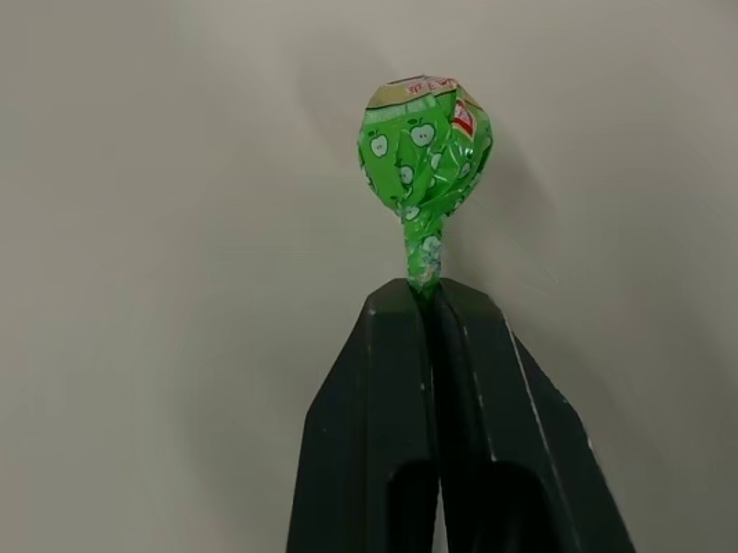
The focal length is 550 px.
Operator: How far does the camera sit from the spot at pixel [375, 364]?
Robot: Somewhere near 2.7 in.
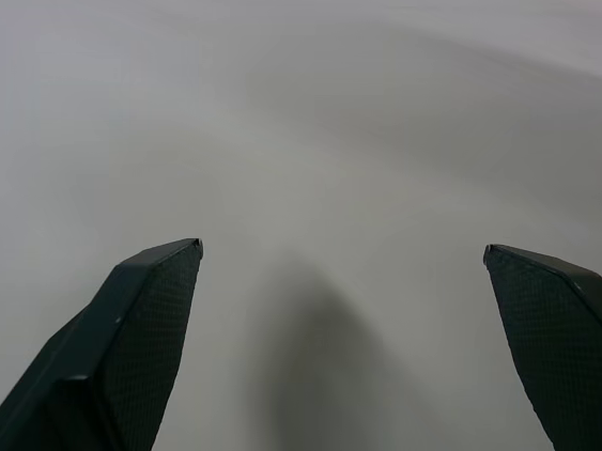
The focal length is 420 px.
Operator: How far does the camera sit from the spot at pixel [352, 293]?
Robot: Somewhere near 5.2 in.
